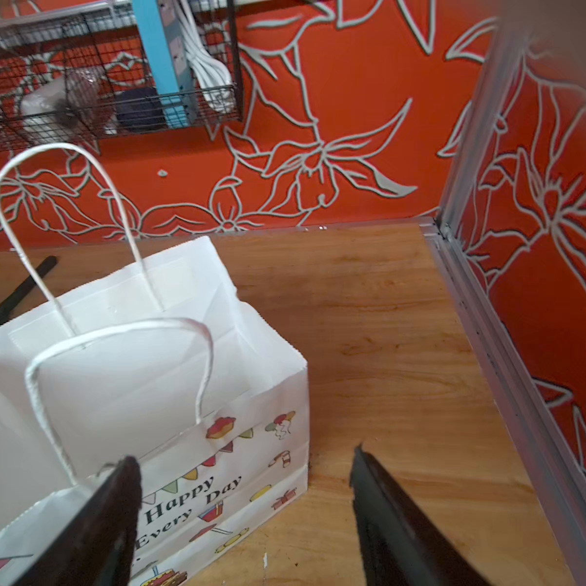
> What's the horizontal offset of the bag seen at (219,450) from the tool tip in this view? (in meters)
Estimate: 0.021 m to the left.
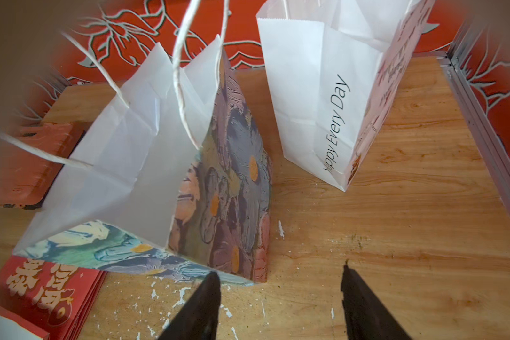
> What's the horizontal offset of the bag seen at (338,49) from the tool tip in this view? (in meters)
Estimate: 0.055 m to the right.
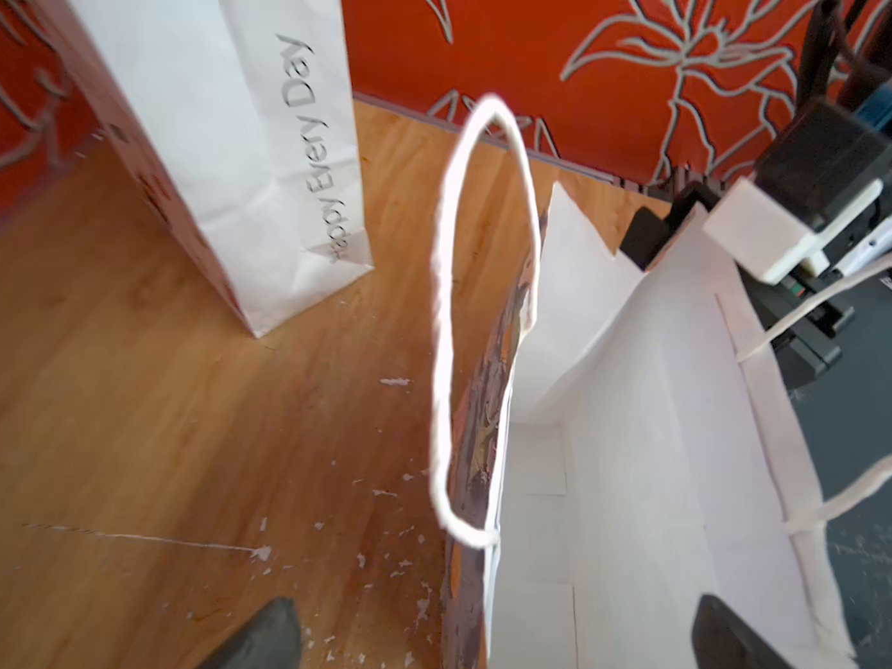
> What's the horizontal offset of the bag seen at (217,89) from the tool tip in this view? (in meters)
Estimate: 0.168 m to the left.
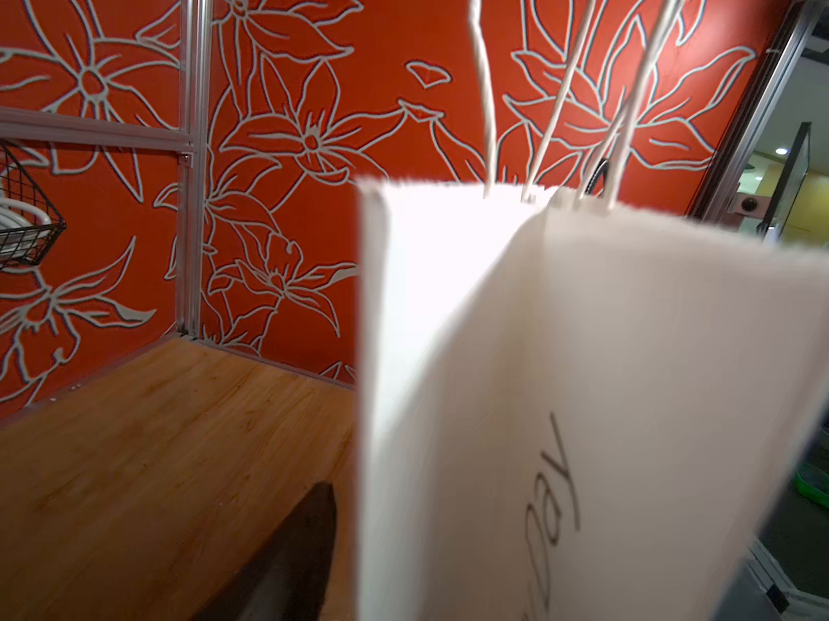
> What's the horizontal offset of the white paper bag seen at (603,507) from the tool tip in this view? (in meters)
Estimate: 0.033 m to the right.
